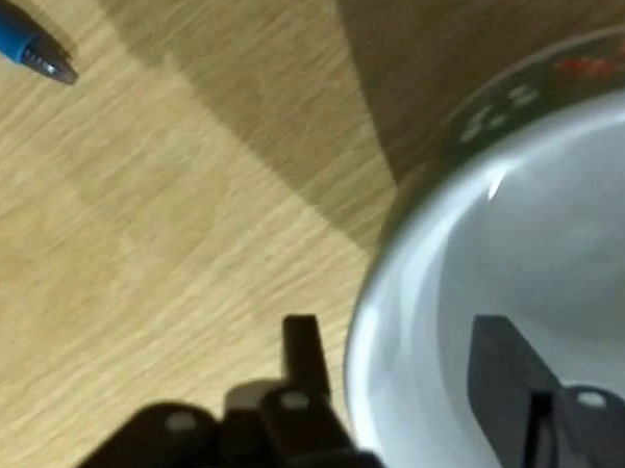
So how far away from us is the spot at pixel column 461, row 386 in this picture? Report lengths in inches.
8.0in.
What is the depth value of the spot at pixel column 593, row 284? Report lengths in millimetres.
222mm.
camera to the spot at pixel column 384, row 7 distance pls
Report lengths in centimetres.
20.5cm.
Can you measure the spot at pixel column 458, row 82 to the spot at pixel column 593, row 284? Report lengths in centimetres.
6.9cm.
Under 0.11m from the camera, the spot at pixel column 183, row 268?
No.
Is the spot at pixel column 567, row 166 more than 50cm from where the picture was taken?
No.
